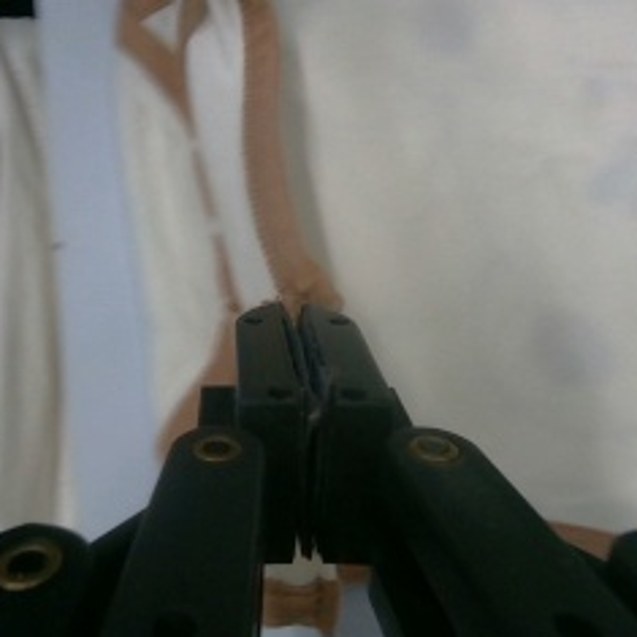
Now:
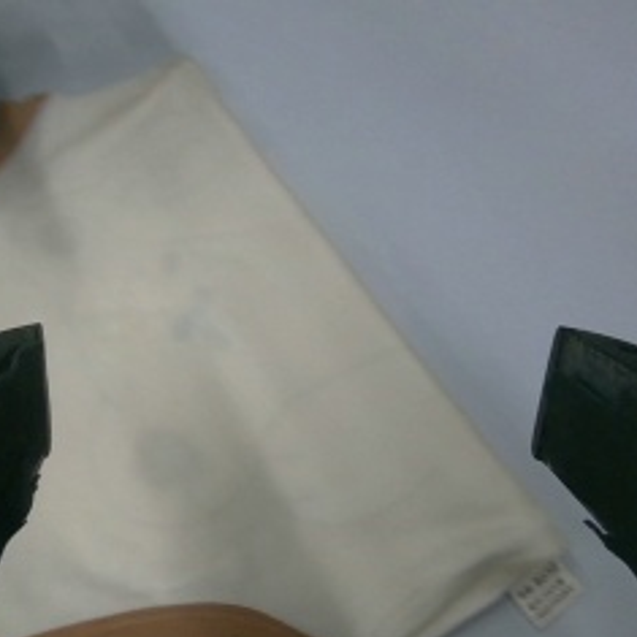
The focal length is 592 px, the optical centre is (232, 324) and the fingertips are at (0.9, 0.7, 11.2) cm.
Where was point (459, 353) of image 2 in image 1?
out of view
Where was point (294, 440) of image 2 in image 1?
out of view
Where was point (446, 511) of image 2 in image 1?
out of view
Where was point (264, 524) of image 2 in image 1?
out of view
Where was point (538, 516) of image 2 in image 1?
out of view
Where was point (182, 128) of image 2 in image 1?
out of view
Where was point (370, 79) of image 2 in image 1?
out of view
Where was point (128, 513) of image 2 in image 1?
[520, 404]
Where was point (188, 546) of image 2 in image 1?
[591, 461]
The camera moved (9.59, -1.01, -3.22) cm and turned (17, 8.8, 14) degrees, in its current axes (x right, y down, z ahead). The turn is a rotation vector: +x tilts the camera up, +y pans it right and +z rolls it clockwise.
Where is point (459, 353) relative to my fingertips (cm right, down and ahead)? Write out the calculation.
Match in image 1: out of view, so can't triangulate
Depth ≈ 21.8 cm
Right of the camera = (x - centre x) · depth / focal length = (459 - 232) · 21.8 / 592 = 8.4 cm
Down from the camera = (y - centre y) · depth / focal length = (353 - 324) · 21.8 / 592 = 1.1 cm
From the fingertips = (right, down, depth) - fingertips = (8.4, 1.1, 21.8) - (0.9, 0.7, 11.2) = (7.5, 0.4, 10.6) cm
Between the fingers? no
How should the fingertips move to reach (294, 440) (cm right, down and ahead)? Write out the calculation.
Match in image 1: out of view, so can't triangulate
Depth ≈ 20.2 cm
Right of the camera = (x - centre x) · depth / focal length = (294 - 232) · 20.2 / 592 = 2.1 cm
Down from the camera = (y - centre y) · depth / focal length = (440 - 324) · 20.2 / 592 = 4.0 cm
From the fingertips = (right, down, depth) - fingertips = (2.1, 4.0, 20.2) - (0.9, 0.7, 11.2) = (1.2, 3.3, 9.0) cm
Between the fingers? no
